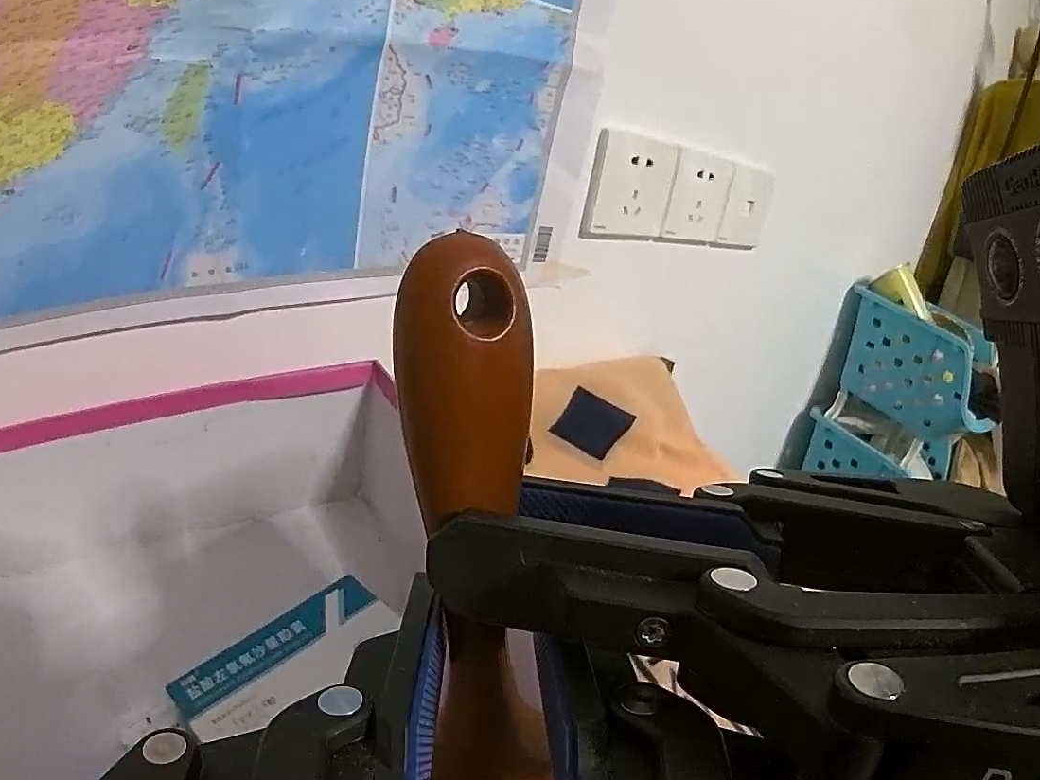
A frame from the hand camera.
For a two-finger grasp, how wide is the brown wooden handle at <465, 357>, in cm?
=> 2.2 cm
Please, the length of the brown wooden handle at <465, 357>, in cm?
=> 4.6 cm
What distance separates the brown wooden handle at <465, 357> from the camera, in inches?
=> 3.5 in
